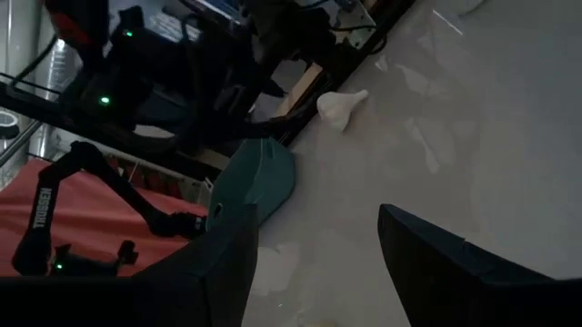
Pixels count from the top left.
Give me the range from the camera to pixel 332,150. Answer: ~463mm
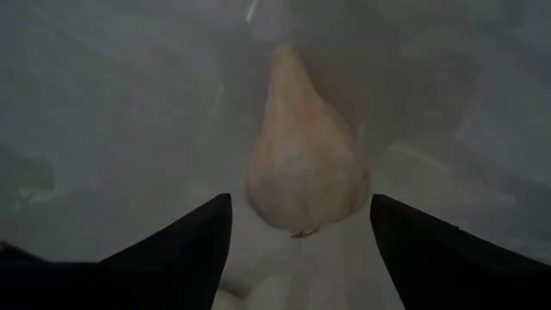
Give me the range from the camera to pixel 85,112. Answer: ~136mm
